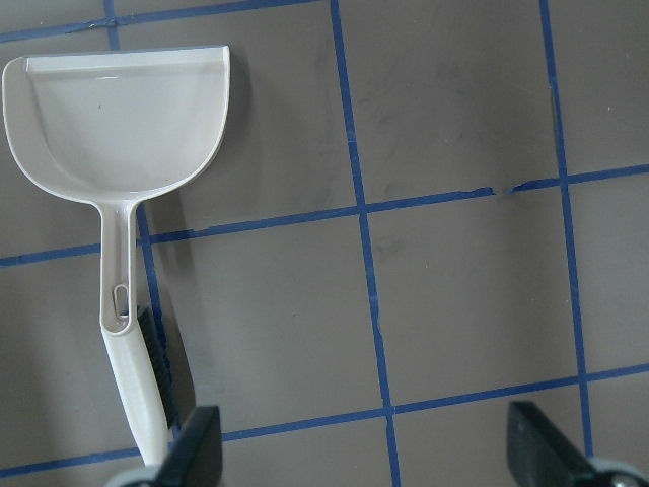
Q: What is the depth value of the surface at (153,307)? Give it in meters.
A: The surface at (153,307) sits about 0.527 m away.
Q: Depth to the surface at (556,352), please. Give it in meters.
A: Depth: 0.557 m.
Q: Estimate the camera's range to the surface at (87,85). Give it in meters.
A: About 0.499 m from the camera.
